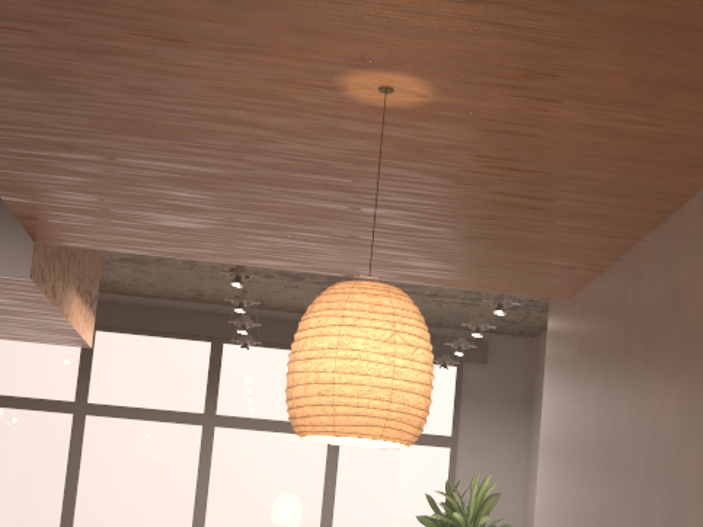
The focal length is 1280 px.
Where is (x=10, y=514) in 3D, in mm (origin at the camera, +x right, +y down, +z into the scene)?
(-2676, 1986, 10270)

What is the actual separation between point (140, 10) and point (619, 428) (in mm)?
2669

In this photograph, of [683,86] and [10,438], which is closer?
[683,86]

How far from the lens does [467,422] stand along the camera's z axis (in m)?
10.7

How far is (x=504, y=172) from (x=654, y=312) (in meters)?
0.87

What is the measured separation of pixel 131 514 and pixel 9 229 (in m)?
4.58

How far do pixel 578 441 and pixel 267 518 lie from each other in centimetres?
505

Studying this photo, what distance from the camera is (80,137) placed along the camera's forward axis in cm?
457

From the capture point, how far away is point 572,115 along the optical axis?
384 cm

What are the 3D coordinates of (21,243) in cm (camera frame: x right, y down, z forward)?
(-155, -8, 627)

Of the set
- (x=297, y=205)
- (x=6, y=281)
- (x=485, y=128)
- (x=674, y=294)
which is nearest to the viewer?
(x=485, y=128)

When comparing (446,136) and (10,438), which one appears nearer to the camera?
(446,136)

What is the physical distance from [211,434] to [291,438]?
2.12 feet

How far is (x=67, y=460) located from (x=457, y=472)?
3.14 m

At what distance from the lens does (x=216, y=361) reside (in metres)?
10.6

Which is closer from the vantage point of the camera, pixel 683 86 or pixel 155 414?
pixel 683 86

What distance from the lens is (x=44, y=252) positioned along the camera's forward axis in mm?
6524

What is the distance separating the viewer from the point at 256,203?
5.17m

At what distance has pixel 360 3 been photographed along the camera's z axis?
3.25m

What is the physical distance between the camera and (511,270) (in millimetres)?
5860

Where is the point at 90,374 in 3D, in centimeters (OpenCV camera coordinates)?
(-209, 91, 1055)

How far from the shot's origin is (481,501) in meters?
8.92

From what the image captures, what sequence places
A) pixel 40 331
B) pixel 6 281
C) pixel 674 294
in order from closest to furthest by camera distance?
pixel 674 294
pixel 6 281
pixel 40 331
